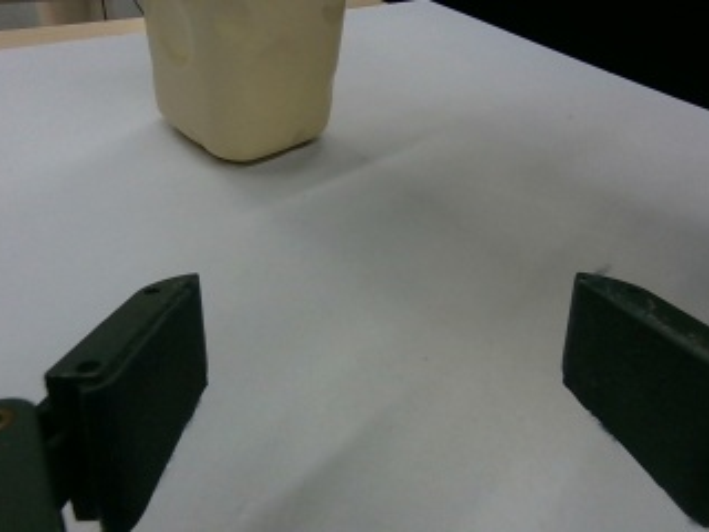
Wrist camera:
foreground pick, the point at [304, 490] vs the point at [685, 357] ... The point at [685, 357].
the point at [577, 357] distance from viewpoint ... 95 mm.
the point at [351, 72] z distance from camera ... 396 mm.
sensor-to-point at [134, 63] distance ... 346 mm.
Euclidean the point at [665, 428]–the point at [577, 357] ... 21 mm.
